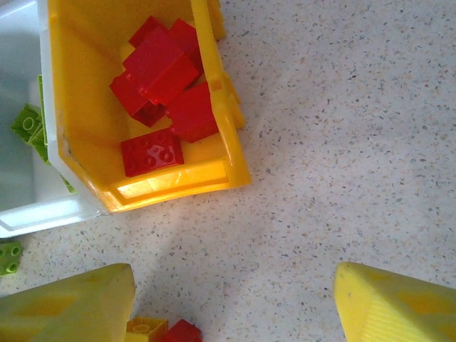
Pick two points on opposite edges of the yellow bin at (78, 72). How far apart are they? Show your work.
Actual size ≈ 12.8 cm
Opposite edges: (54, 109), (235, 90)
Size in the image = √((235 - 54)² + (109 - 90)²) = 182 px
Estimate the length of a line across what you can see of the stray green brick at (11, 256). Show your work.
Actual size ≈ 3.2 cm
Opposite edges: (11, 241), (11, 273)
Size in the image = 273 - 241 = 32 px
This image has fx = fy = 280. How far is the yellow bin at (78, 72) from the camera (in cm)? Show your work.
Depth = focal length × actual size / size in the image = 280 × 12.8 / 182 = 19.7 cm
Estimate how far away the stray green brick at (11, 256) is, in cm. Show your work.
Depth = focal length × actual size / size in the image = 280 × 3.2 / 32 = 28.0 cm
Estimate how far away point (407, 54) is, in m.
0.215
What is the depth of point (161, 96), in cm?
20.8
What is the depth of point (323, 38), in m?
0.233
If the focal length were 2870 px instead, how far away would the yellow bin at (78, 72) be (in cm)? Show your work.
Depth = focal length × actual size / size in the image = 2870 × 12.8 / 182 = 201.8 cm
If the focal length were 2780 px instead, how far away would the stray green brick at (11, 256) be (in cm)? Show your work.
Depth = focal length × actual size / size in the image = 2780 × 3.2 / 32 = 278.0 cm
